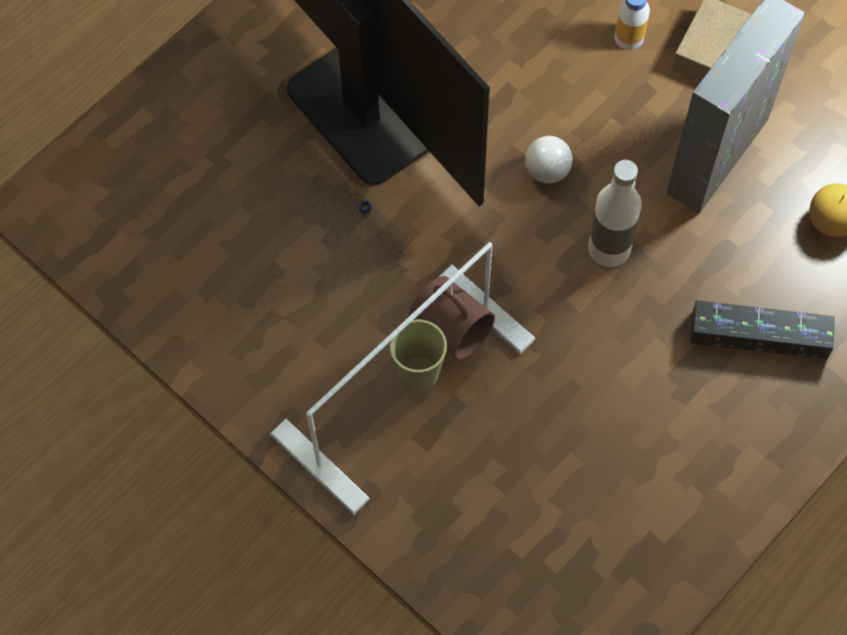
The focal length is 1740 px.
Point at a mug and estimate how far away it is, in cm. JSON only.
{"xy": [456, 317], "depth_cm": 227.0}
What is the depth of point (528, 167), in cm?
246.1
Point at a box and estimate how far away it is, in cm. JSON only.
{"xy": [762, 329], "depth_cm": 236.0}
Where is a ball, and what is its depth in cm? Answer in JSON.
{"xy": [548, 159], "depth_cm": 244.0}
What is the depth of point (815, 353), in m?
2.371
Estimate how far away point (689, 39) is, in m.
2.536
